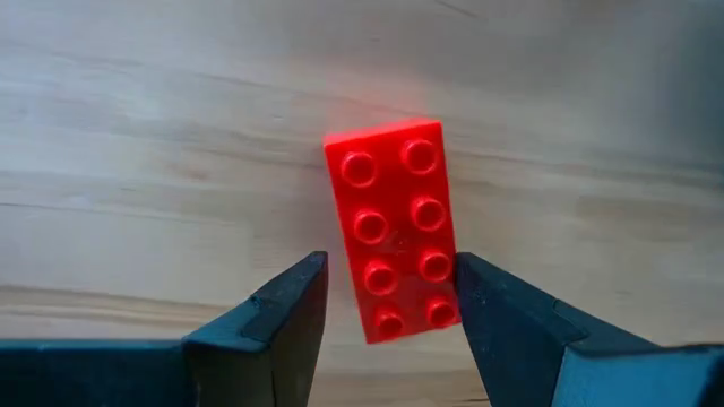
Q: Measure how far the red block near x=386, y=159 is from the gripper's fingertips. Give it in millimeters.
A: 34 mm
